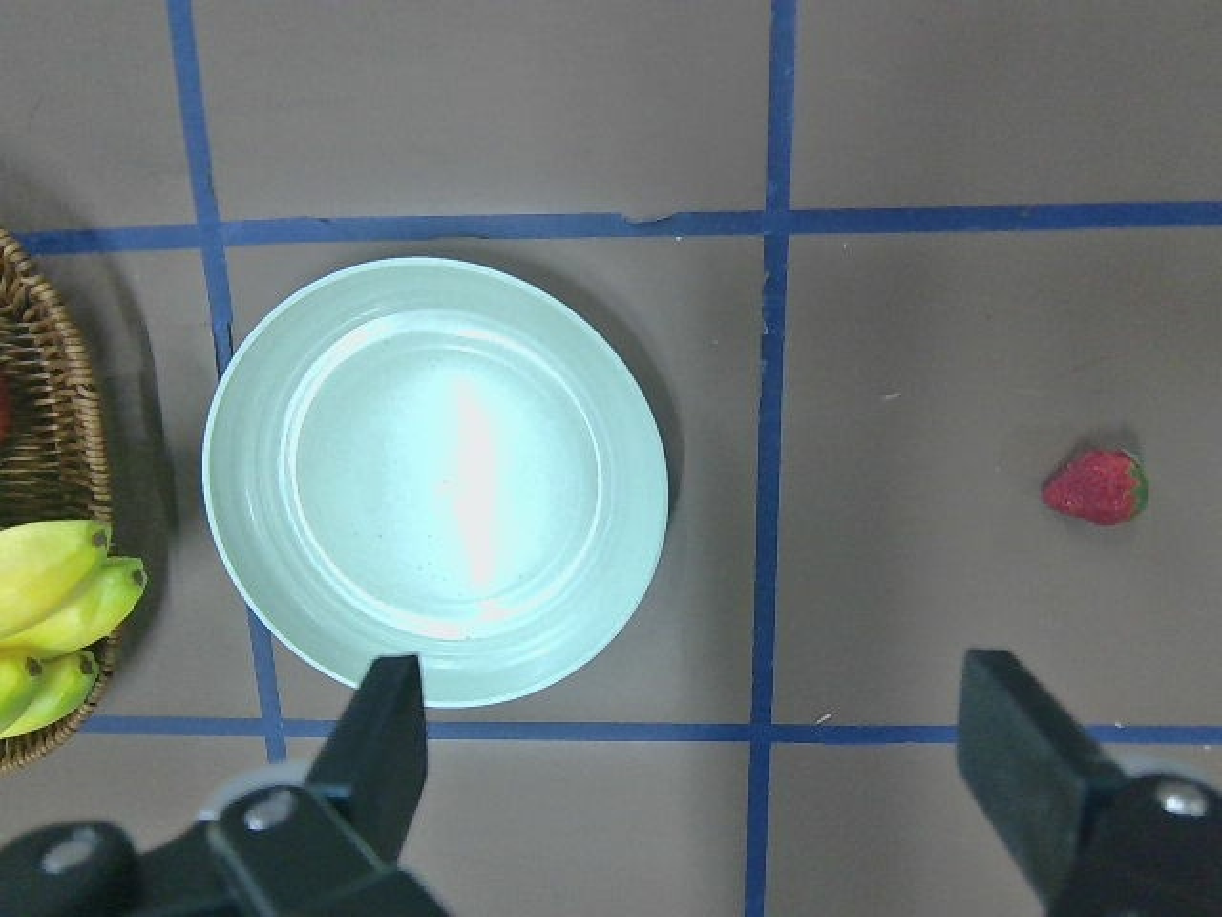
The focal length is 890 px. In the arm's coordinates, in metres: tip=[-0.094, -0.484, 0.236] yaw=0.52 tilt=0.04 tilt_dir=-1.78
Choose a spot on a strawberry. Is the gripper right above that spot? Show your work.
Strawberry: pixel (1100, 488)
Where the gripper would land: (680, 414)
Gap right in the picture ≈ 0.172 m
Gap up in the picture ≈ -0.028 m
Picture right, in the arm's axes = (cos(yaw), sin(yaw)) = (cos(0.52), sin(0.52)) = (0.868, 0.497)
Picture up, in the arm's axes = (-sin(yaw), cos(yaw)) = (-0.497, 0.868)
Move = gap right × picture right + gap up × picture up = 0.172 × (0.868, 0.497) + (-0.028) × (-0.497, 0.868) = (0.163, 0.061) m
Goal = tip + move = (-0.094, -0.484) + (0.163, 0.061) = (0.069, -0.423) m
Length of the move = √(0.163² + 0.061²) = 0.174 m
Lined up (within 0.02 m)? 0.174 ≥ 0.02, so no
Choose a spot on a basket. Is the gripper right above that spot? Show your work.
Basket: pixel (52, 453)
Where the gripper would land: (680, 414)
Gap right in the picture ≈ -0.282 m
Gap up in the picture ≈ -0.014 m
Picture right, in the arm's axes = (cos(yaw), sin(yaw)) = (cos(0.52), sin(0.52)) = (0.868, 0.497)
Picture up, in the arm's axes = (-sin(yaw), cos(yaw)) = (-0.497, 0.868)
Move = gap right × picture right + gap up × picture up = -0.282 × (0.868, 0.497) + (-0.014) × (-0.497, 0.868) = (-0.238, -0.152) m
Goal = tip + move = (-0.094, -0.484) + (-0.238, -0.152) = (-0.332, -0.636) m
Length of the move = √((-0.238)² + (-0.152)²) = 0.282 m
Lined up (within 0.02 m)? 0.282 ≥ 0.02, so no
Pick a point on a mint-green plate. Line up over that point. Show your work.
Mint-green plate: pixel (434, 463)
Where the gripper would land: (680, 414)
Gap right in the picture ≈ -0.108 m
Gap up in the picture ≈ -0.020 m
Picture right, in the arm's axes = (cos(yaw), sin(yaw)) = (cos(0.52), sin(0.52)) = (0.868, 0.497)
Picture up, in the arm's axes = (-sin(yaw), cos(yaw)) = (-0.497, 0.868)
Move = gap right × picture right + gap up × picture up = -0.108 × (0.868, 0.497) + (-0.020) × (-0.497, 0.868) = (-0.084, -0.071) m
Goal = tip + move = (-0.094, -0.484) + (-0.084, -0.071) = (-0.178, -0.555) m
Length of the move = √((-0.084)² + (-0.071)²) = 0.110 m
Lined up to begin with (within 0.02 m)? 0.110 ≥ 0.02, so no
